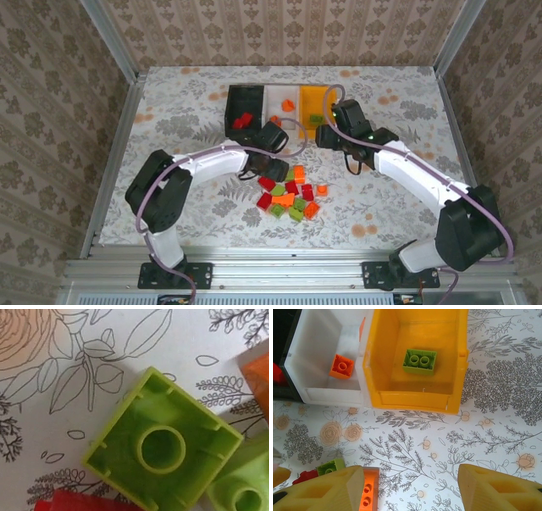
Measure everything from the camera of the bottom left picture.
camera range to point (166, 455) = 4.2 inches
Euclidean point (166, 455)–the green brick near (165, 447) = 0.1 inches
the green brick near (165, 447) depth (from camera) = 4.2 inches
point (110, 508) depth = 4.3 inches
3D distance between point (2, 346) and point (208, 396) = 2.6 inches
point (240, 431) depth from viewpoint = 5.0 inches
